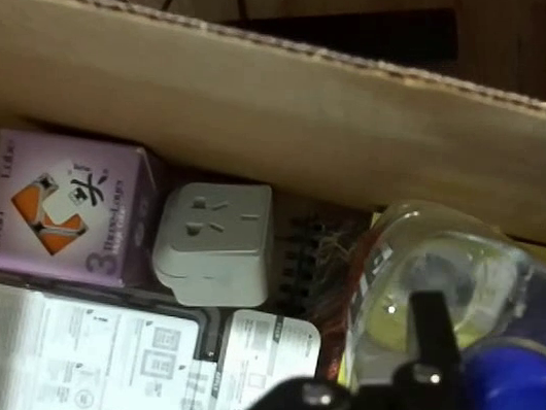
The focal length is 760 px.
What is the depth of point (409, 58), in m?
1.158
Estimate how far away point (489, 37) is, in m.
1.203
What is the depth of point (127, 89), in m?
0.207
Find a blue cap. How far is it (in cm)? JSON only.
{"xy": [524, 389], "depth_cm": 14.6}
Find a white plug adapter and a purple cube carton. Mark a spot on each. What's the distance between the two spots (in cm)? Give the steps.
White plug adapter: at (213, 235), depth ≈ 33.6 cm
Purple cube carton: at (71, 214), depth ≈ 32.3 cm
Offset across the image ≈ 5.8 cm
Depth offset = 33.6 - 32.3 = 1.3 cm
Distance = sqrt(offset across the image^2 + depth offset^2) = sqrt(5.8^2 + 1.3^2) = 5.9 cm
